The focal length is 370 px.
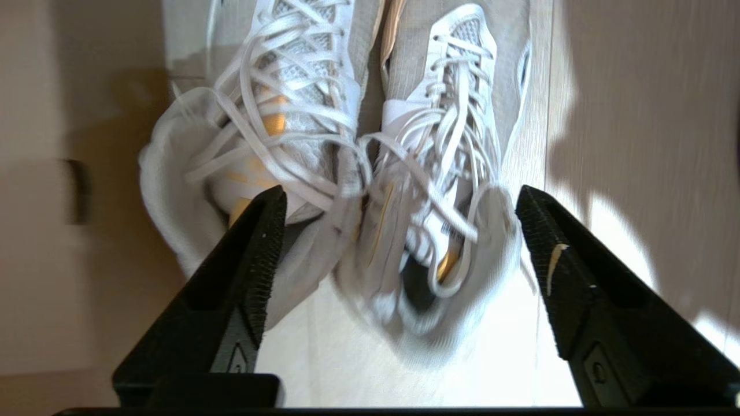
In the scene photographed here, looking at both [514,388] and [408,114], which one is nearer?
[408,114]

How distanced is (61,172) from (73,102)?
4.8 centimetres

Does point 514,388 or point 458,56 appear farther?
point 514,388

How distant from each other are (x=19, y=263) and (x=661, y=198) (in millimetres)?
501

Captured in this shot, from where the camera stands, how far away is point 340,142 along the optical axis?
0.697 feet

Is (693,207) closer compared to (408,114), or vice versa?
(408,114)

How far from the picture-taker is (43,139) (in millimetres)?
245

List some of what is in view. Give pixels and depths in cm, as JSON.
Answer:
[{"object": "sneakers", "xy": [324, 116], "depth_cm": 20.9}]

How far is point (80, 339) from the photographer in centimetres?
27.6

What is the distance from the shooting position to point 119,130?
0.821 feet

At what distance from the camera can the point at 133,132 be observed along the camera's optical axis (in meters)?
0.25

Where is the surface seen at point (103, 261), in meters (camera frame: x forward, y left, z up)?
(0.266, 0.194, -0.038)

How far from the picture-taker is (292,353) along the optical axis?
0.31 m

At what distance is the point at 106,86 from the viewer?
0.800 feet

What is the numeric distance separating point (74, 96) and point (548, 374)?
435mm

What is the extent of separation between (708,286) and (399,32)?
35.6cm

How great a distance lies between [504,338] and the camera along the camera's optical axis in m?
0.33

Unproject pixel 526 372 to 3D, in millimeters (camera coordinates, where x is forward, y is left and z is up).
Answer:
(336, -141, -150)
